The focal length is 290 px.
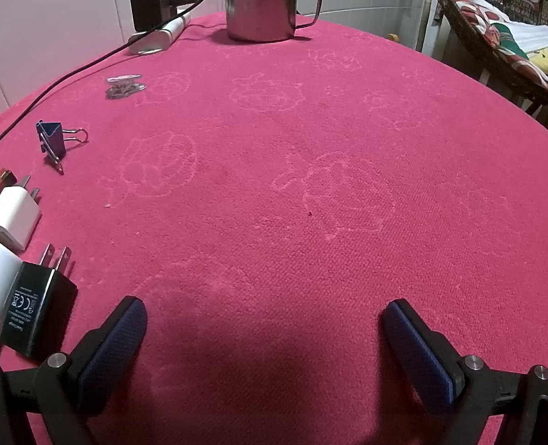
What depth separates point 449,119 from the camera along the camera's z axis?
212 millimetres

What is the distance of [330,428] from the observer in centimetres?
8.4

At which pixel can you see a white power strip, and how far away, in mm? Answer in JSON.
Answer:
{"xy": [158, 37], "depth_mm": 273}

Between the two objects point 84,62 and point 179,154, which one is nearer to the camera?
point 179,154

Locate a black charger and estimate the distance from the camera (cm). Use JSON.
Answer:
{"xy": [35, 308], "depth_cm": 8.5}

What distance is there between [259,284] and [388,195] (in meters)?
0.09

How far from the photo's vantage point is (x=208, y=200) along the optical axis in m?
0.14

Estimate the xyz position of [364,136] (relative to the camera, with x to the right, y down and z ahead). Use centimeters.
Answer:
(6.2, -5.9, 18.4)

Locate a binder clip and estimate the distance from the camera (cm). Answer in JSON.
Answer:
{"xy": [54, 141], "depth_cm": 15.2}

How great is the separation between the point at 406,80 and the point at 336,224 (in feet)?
0.71

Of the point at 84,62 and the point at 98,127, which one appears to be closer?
the point at 98,127

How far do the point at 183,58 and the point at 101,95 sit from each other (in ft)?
0.33

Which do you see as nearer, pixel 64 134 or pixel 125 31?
pixel 64 134

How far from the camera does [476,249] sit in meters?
0.13

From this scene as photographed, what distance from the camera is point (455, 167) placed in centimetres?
17.3

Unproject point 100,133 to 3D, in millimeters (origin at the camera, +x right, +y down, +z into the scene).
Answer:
(-131, -68, 181)

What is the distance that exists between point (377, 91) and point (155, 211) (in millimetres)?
214

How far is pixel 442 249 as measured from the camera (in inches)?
5.24

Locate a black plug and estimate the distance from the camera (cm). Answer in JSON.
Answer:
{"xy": [149, 3], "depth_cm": 23.8}

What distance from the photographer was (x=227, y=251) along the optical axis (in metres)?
0.13

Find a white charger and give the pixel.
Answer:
(15,218)

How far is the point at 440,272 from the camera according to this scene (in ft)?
0.41

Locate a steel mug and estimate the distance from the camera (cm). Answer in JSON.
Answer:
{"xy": [262, 5], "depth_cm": 25.3}
